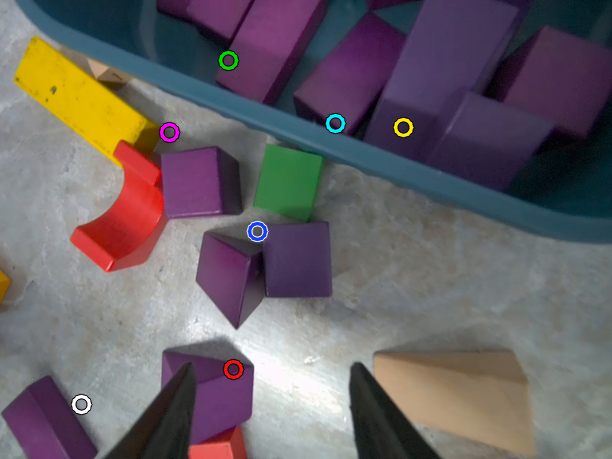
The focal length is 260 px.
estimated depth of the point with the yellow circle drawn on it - 0.11 m
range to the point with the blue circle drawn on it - 0.13 m
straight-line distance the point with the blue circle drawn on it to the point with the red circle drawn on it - 0.07 m
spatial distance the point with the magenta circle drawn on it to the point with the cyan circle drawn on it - 0.09 m
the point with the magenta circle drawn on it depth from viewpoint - 0.14 m
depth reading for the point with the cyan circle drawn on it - 0.11 m
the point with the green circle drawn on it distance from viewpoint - 0.12 m
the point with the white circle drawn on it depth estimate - 0.14 m
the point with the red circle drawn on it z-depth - 0.13 m
